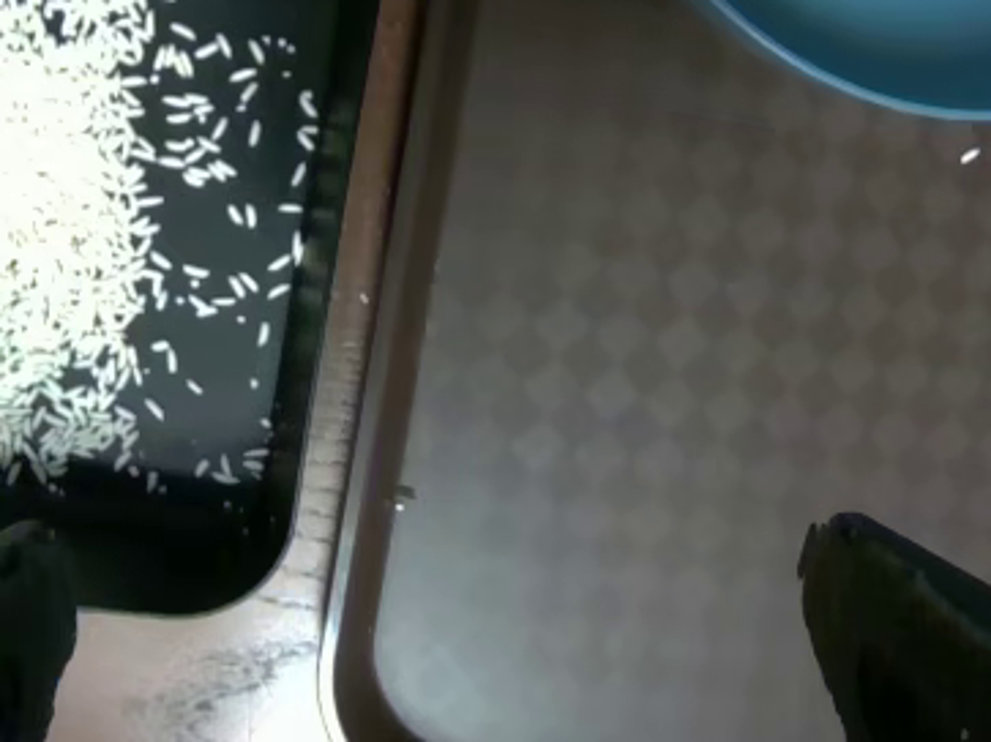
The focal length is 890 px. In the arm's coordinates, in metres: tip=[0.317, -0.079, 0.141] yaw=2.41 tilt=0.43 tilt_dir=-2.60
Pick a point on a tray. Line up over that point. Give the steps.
Tray: at (173, 533)
Spot straight below the gripper: (355, 352)
Offset right in the image ≈ -0.049 m
Offset up in the image ≈ -0.048 m
Image right, in the arm's axes = (cos(yaw), sin(yaw)) = (cos(2.41), sin(2.41)) = (-0.744, 0.668)
Image up, in the arm's axes = (-sin(yaw), cos(yaw)) = (-0.668, -0.744)
Move = offset right · image right + offset up · image up = -0.049 · (-0.744, 0.668) + (-0.048) · (-0.668, -0.744) = (0.069, 0.003) m
New position = tip + move = (0.317, -0.079) + (0.069, 0.003) = (0.386, -0.076) m
Distance to move = √(0.069² + 0.003²) = 0.069 m
Lined up to begin with (within 0.02 m)? 0.069 ≥ 0.02, so no
